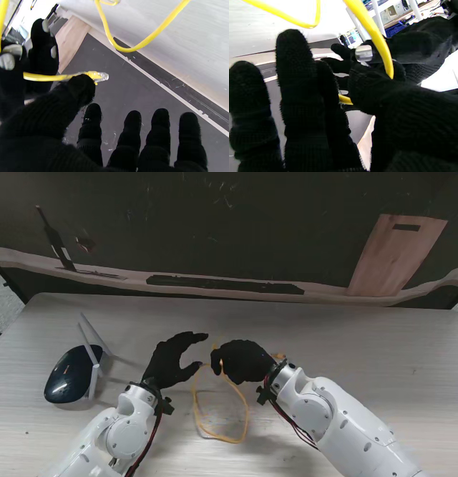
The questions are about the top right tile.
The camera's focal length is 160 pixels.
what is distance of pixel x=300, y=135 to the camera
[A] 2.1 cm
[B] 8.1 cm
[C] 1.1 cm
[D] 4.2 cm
B
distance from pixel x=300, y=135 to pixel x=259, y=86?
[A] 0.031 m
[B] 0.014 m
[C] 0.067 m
A
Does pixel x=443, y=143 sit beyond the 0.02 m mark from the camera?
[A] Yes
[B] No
A
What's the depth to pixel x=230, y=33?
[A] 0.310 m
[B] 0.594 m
A
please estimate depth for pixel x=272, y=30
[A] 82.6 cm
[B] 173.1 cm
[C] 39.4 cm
C
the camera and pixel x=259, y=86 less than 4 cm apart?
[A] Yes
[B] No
B
